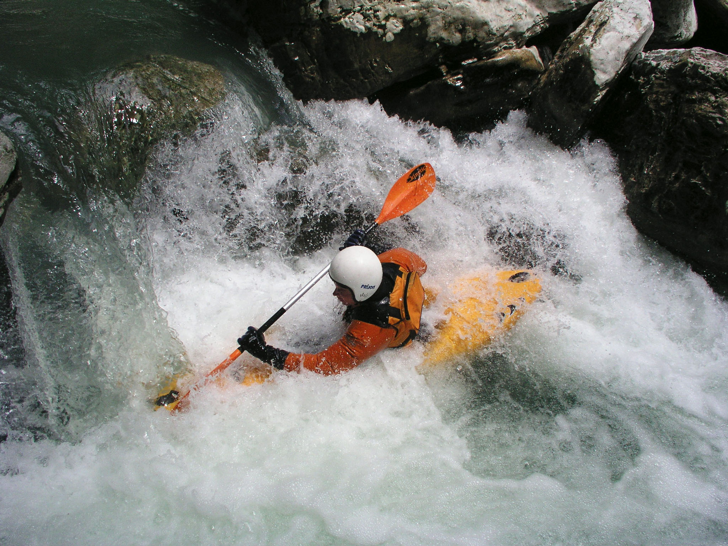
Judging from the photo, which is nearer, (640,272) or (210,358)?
(210,358)

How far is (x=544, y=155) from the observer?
4.31 meters

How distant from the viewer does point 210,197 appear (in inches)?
141

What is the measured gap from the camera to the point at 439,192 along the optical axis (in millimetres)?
4047

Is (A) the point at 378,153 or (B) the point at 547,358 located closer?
(B) the point at 547,358

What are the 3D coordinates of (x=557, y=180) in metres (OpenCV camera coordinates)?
(1.92, -0.92, 4.21)

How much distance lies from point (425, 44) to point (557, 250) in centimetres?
237

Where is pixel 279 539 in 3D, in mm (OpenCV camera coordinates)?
(-447, 1411, 2236)

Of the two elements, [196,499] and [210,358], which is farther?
[210,358]

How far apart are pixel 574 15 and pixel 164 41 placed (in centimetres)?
423

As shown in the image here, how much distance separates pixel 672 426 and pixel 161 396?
3.29m

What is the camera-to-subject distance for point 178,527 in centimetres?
225

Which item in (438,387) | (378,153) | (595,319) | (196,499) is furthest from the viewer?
(378,153)

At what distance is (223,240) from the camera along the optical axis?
11.9 feet

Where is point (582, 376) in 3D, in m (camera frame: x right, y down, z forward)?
(1.54, 0.73, 2.98)

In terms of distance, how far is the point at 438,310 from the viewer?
3.10m

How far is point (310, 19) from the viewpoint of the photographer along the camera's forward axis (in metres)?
4.07

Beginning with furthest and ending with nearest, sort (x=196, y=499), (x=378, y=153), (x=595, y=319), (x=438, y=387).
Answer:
(x=378, y=153) → (x=595, y=319) → (x=438, y=387) → (x=196, y=499)

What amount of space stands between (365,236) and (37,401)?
2514 mm

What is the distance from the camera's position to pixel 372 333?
97.7 inches

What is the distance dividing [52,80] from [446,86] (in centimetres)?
345

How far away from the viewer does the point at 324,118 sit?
4285 millimetres

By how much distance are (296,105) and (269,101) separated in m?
0.30
